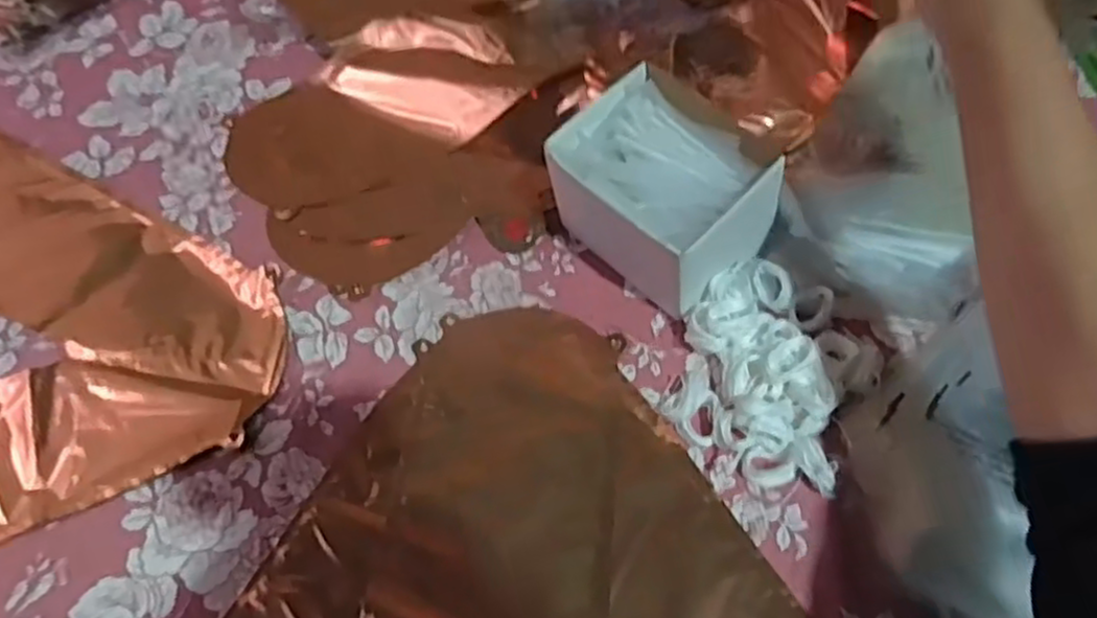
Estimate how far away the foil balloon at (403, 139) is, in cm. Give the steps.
Edge pixels: (244, 194), (545, 70)
Actual size ≈ 22.8 cm
Size in the image = sqrt((545 - 244)^2 + (194 - 70)^2) = 326 px
Focal length ≈ 760 px
Distance = focal length * actual size / size in the image = 760 * 22.8 / 326 = 53.2 cm
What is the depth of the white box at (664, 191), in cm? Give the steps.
Edge pixels: (568, 120), (752, 258)
Actual size ≈ 14.3 cm
Size in the image = sqrt((752 - 568)^2 + (258 - 120)^2) = 230 px
Distance = focal length * actual size / size in the image = 760 * 14.3 / 230 = 47.3 cm
